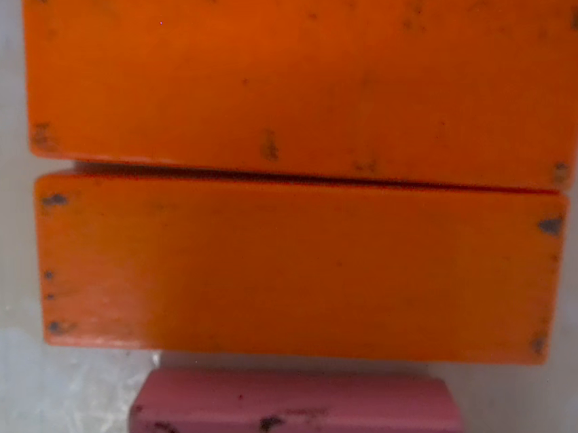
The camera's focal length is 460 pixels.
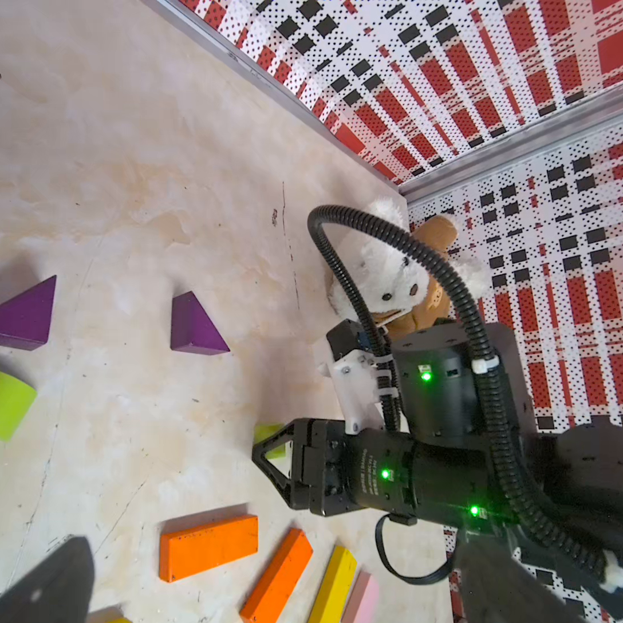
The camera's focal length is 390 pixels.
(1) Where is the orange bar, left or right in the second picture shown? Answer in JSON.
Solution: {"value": "left"}
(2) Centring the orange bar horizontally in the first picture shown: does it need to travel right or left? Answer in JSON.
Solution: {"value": "right"}
